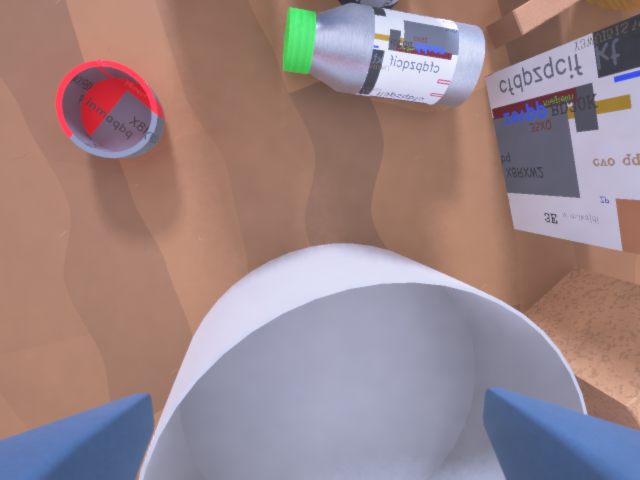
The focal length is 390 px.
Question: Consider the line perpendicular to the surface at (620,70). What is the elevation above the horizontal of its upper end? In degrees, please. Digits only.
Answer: 0

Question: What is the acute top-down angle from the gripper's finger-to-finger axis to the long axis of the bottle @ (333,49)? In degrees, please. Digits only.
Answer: 6

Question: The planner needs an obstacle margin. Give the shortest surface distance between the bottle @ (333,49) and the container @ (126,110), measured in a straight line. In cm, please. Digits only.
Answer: 7

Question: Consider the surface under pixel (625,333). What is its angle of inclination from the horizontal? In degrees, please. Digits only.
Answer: 90

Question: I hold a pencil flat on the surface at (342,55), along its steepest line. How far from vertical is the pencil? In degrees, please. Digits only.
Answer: 55

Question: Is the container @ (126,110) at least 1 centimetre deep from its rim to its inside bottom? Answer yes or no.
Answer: Yes

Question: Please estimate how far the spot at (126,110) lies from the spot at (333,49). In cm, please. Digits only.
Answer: 12

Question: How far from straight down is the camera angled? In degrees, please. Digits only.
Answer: 14

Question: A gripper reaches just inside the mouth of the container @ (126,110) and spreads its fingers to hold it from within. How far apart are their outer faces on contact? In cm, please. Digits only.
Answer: 4

